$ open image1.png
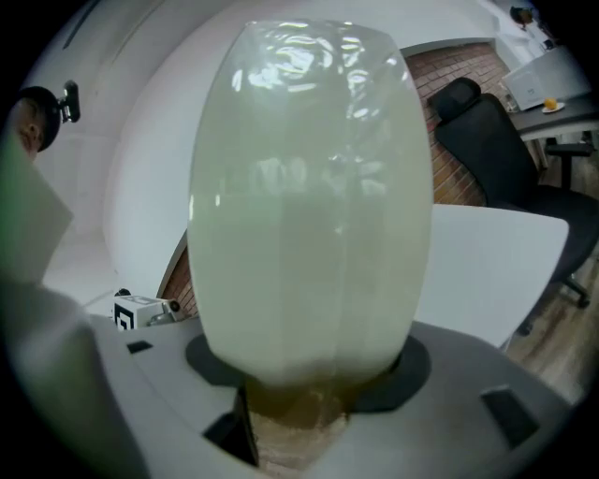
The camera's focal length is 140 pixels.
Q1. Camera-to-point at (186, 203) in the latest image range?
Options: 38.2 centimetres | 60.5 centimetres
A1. 60.5 centimetres

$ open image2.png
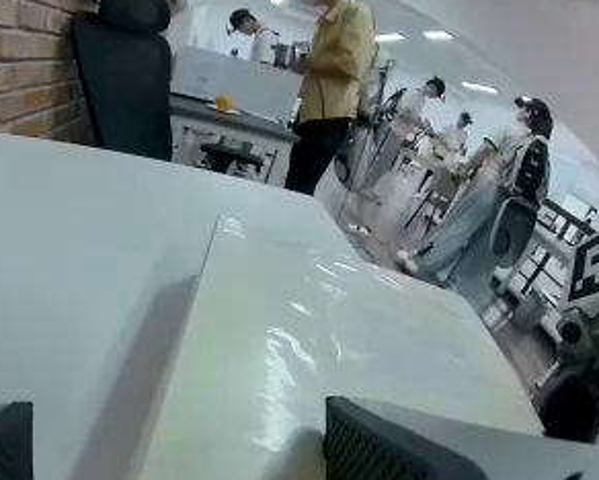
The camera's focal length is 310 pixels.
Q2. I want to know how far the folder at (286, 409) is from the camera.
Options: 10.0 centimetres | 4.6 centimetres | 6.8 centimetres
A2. 10.0 centimetres

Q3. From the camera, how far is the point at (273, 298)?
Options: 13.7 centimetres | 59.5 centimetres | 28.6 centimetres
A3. 13.7 centimetres

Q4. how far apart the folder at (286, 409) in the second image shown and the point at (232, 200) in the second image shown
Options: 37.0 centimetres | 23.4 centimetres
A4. 37.0 centimetres

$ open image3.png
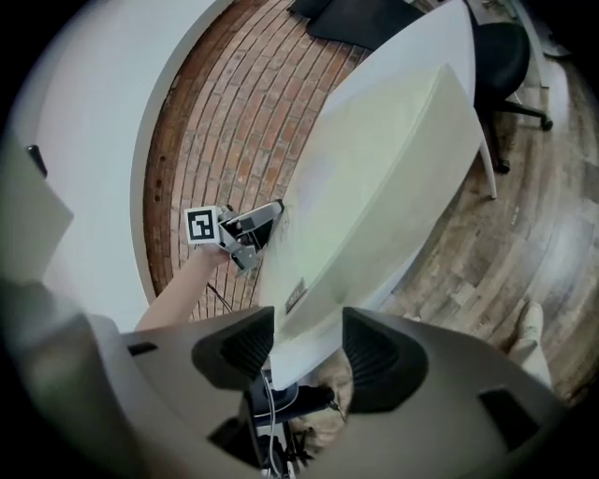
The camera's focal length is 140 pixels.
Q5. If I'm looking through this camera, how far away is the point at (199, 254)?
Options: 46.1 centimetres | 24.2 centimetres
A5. 24.2 centimetres

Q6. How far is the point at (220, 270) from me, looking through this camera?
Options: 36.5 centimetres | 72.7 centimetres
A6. 72.7 centimetres

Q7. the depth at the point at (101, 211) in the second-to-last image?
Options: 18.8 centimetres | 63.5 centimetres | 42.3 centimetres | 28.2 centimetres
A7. 28.2 centimetres

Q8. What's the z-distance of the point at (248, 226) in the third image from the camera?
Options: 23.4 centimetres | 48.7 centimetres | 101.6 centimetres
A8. 23.4 centimetres

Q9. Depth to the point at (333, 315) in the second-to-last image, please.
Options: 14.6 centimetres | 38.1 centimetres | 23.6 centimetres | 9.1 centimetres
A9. 14.6 centimetres

